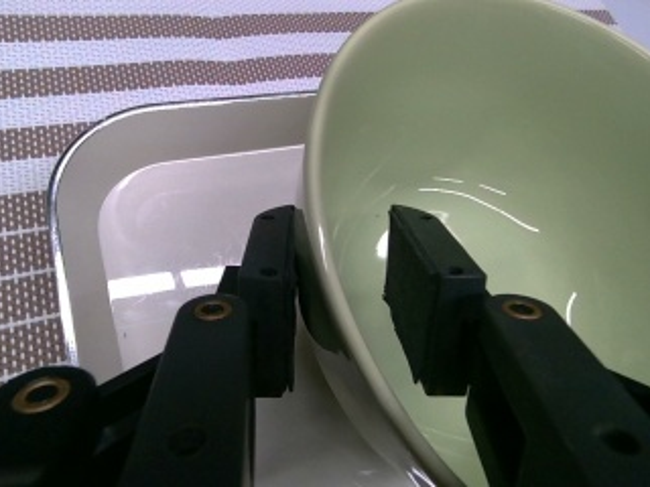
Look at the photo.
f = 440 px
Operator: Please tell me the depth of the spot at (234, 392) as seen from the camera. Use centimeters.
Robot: I'd say 5.1 centimeters.
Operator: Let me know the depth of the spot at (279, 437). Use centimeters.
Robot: Maybe 10.9 centimeters.
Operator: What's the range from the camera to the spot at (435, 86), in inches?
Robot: Somewhere near 4.2 inches.
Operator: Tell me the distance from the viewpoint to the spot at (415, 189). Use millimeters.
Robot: Somewhere near 135 millimeters.
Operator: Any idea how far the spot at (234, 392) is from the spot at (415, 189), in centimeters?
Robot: Looks like 9.8 centimeters.
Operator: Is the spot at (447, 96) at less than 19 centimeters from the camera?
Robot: Yes.
